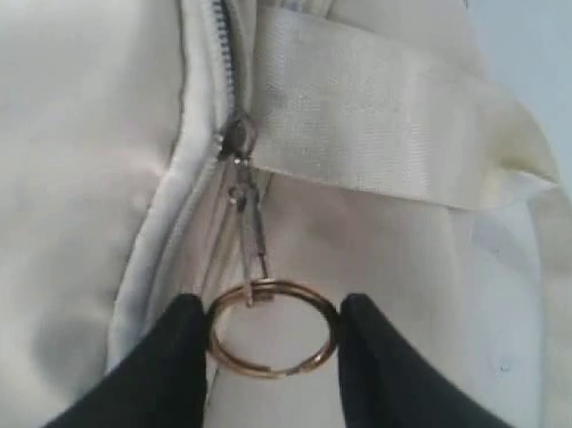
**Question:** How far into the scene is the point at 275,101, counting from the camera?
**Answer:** about 0.130 meters

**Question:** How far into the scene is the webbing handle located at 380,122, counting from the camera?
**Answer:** about 0.139 meters

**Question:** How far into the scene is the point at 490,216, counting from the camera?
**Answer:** about 0.227 meters

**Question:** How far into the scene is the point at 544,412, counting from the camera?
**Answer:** about 0.221 meters

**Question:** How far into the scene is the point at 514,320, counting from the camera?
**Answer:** about 0.224 meters

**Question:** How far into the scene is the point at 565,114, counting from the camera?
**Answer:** about 0.228 meters

